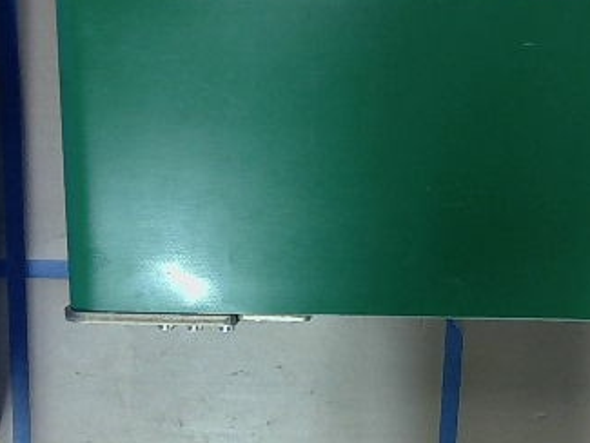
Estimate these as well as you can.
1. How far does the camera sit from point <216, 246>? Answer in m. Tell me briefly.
That's 0.394 m.
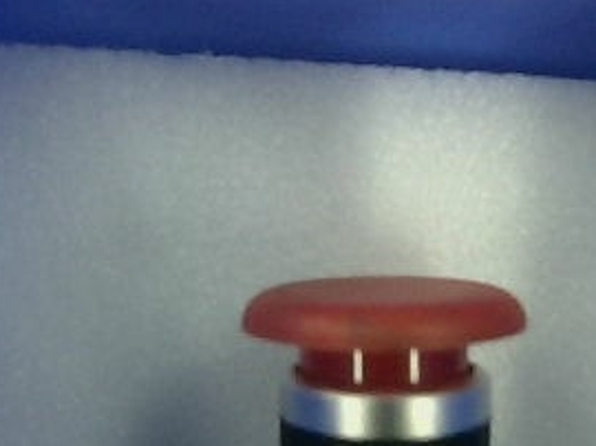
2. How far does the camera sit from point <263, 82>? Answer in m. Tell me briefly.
That's 0.164 m.
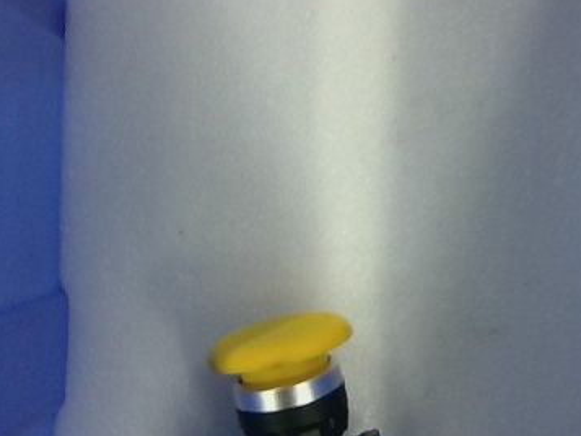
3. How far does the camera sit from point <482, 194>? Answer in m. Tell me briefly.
That's 0.220 m.
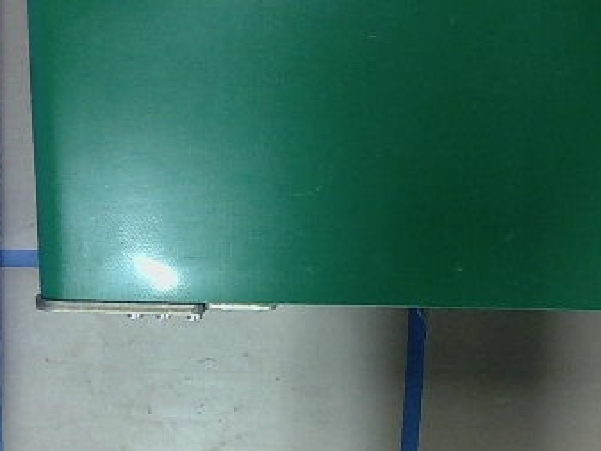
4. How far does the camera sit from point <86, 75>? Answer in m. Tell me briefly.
That's 0.388 m.
